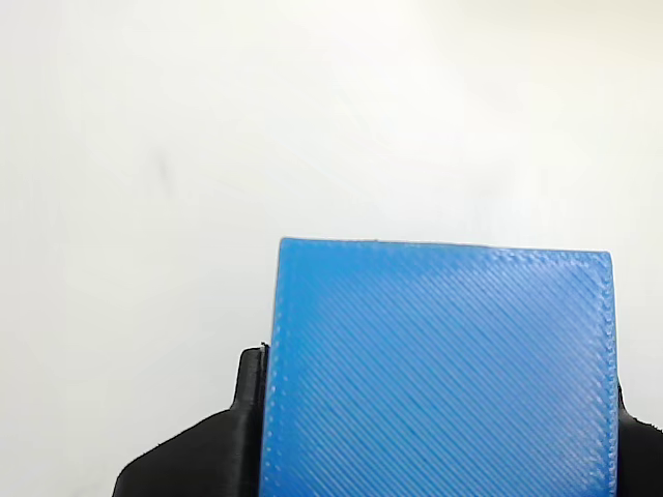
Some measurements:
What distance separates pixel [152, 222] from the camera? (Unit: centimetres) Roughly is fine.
18
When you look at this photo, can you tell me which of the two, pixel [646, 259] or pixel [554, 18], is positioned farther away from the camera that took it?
pixel [554, 18]
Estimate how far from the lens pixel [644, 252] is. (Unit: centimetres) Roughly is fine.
17
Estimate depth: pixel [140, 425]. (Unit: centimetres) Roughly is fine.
16
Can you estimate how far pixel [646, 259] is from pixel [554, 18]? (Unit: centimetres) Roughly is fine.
8
